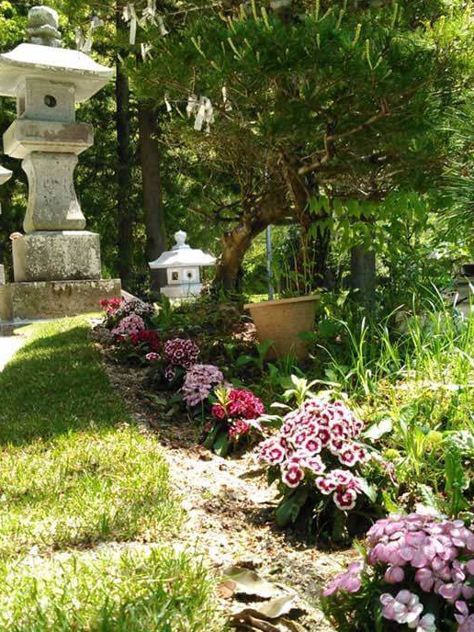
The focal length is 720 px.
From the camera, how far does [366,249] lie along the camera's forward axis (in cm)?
449

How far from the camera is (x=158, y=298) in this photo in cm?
984

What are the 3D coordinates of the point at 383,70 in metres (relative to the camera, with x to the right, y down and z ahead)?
(0.78, -1.30, 3.87)

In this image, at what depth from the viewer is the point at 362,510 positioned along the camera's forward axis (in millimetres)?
2475

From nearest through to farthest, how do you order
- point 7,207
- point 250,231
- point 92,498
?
1. point 92,498
2. point 250,231
3. point 7,207

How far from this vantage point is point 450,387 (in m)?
2.70

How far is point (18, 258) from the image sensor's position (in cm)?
832

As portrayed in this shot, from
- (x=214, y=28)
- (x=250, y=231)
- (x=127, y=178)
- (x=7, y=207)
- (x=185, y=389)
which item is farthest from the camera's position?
(x=7, y=207)

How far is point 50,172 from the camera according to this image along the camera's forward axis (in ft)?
28.4

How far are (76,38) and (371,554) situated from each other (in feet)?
14.4

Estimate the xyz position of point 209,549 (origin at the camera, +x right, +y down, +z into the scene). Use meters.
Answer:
(-0.08, 0.71, 2.18)

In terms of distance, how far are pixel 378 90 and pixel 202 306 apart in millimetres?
3024

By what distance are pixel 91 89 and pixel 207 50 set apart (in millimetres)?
5094

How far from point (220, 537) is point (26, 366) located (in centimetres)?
307

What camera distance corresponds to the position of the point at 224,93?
13.8 ft

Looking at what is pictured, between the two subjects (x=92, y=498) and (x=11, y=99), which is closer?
(x=92, y=498)

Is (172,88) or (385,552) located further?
(172,88)

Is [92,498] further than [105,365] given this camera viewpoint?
No

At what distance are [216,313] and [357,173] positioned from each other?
5.11 ft

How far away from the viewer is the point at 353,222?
15.5ft

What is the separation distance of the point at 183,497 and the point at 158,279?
459 inches

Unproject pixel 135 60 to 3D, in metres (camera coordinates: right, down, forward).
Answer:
(-0.71, -1.79, 5.21)

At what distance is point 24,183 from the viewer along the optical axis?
18.5m
